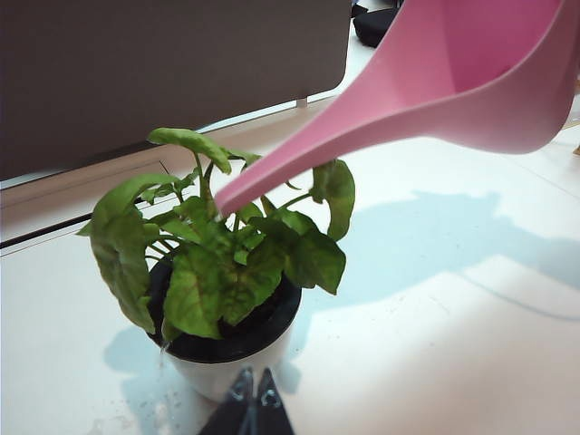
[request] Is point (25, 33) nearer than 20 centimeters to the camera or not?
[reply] no
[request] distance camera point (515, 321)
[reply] 47.5 centimeters
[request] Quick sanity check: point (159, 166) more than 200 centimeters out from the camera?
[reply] no
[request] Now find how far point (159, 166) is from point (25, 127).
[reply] 19.3 centimeters
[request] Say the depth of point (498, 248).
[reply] 56.0 centimeters
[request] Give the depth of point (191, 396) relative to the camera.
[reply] 40.7 centimeters
